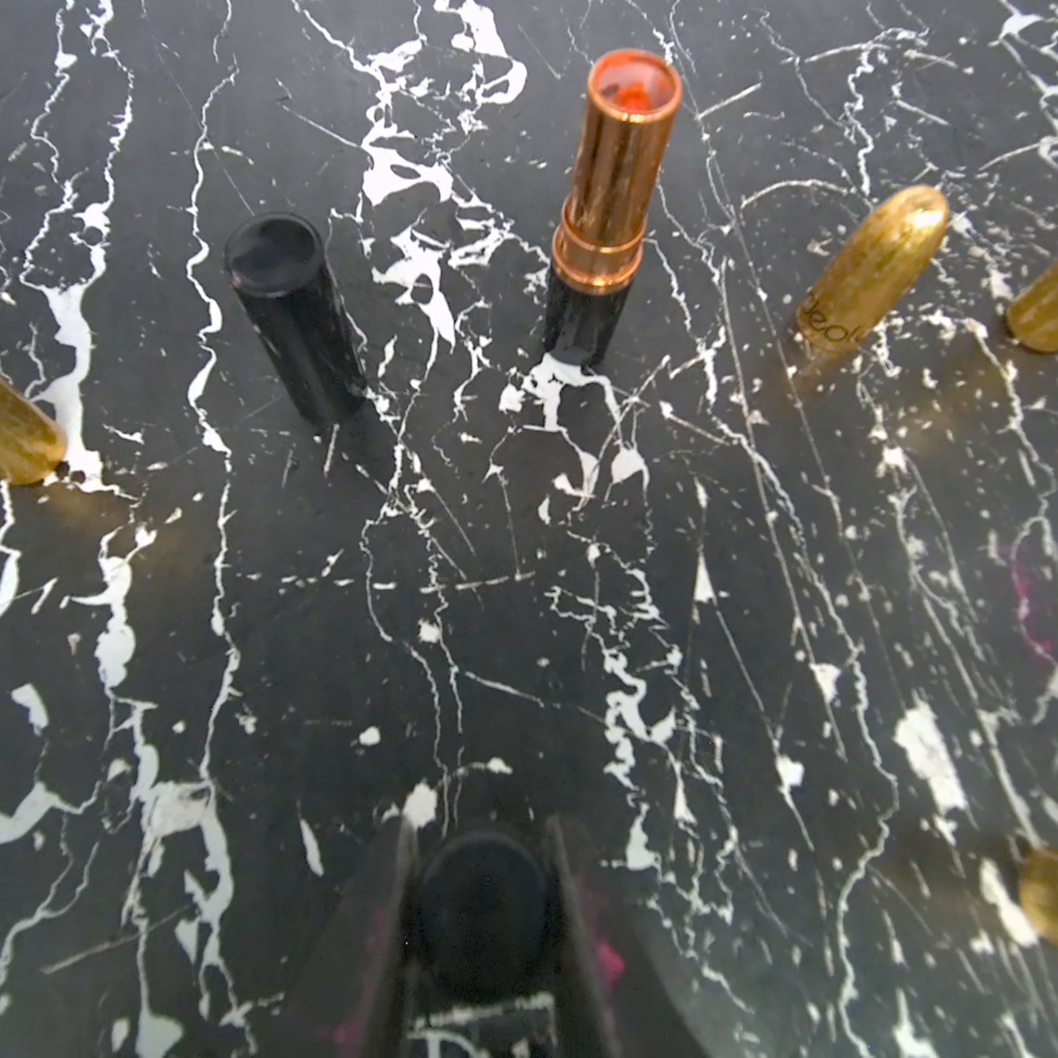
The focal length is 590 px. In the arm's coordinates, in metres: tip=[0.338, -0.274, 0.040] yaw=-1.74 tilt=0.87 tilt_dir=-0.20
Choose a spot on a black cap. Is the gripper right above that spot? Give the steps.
Black cap: pixel (484, 902)
Spot straight below the gripper: (483, 836)
Offset right in the image ≈ -0.001 m
Offset up in the image ≈ -0.004 m
Image right, in the arm's axes = (cos(yaw), sin(yaw)) = (cos(-1.74), sin(-1.74)) = (-0.168, -0.986)
Image up, in the arm's axes = (-sin(yaw), cos(yaw)) = (0.986, -0.168)
Move = offset right × image right + offset up × image up = -0.001 × (-0.168, -0.986) + (-0.004) × (0.986, -0.168) = (-0.004, 0.002) m
New position = tip + move = (0.338, -0.274) + (-0.004, 0.002) = (0.334, -0.272) m
Distance to move = √((-0.004)² + 0.002²) = 0.004 m
Lined up (within 0.02 m)? 0.004 < 0.02, so yes
